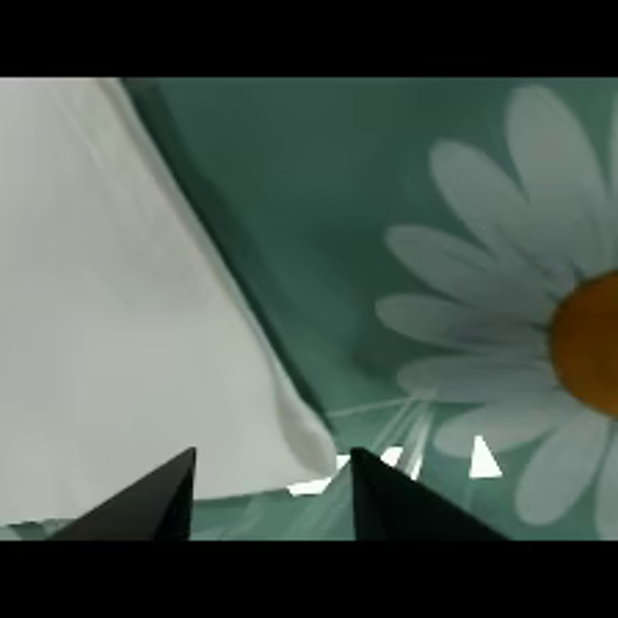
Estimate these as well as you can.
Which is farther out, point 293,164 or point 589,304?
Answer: I'd go with point 293,164.
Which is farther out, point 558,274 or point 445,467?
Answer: I'd go with point 445,467.
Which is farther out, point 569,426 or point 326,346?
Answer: I'd go with point 326,346.
